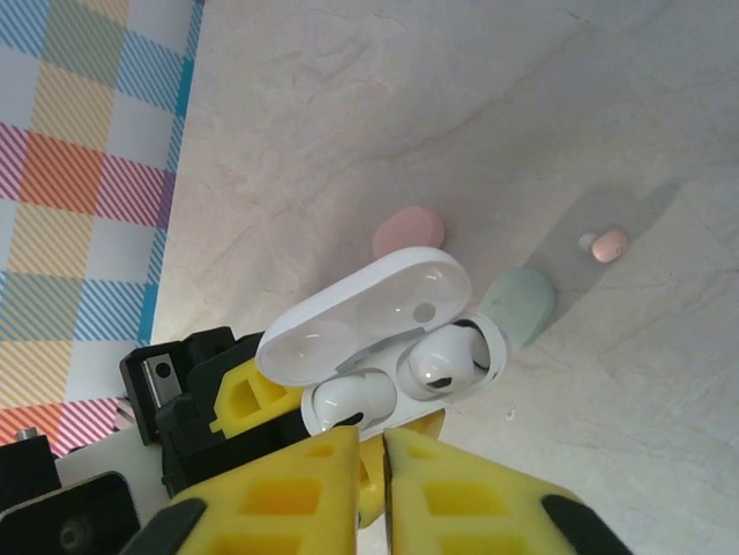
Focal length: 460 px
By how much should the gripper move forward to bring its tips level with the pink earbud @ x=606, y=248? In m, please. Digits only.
0.192

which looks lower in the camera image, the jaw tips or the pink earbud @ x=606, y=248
the jaw tips

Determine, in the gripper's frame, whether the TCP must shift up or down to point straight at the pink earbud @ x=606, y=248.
down

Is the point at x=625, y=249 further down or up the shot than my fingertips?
up

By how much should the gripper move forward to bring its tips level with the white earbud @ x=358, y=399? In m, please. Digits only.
0.026

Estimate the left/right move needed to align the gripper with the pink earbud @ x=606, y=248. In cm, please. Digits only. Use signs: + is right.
14.8

